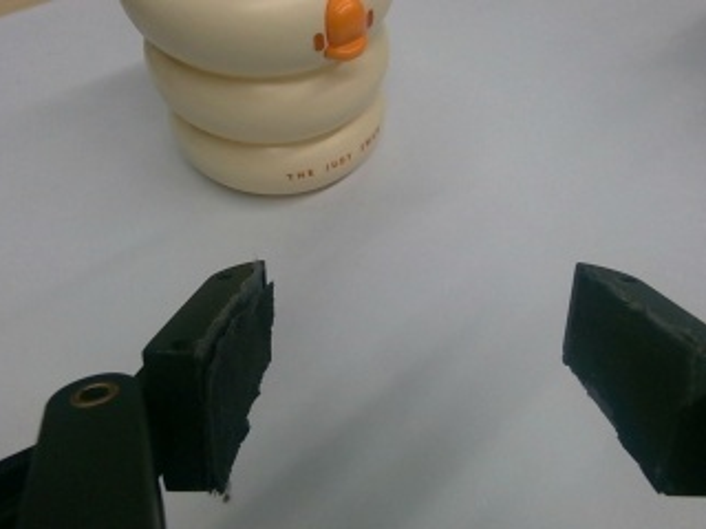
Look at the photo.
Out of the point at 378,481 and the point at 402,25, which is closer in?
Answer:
the point at 378,481
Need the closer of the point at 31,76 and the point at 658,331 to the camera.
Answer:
the point at 658,331
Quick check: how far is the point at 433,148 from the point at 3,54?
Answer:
around 25.1cm
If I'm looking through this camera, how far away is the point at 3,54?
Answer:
around 28.2cm
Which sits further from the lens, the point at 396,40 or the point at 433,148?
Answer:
the point at 396,40
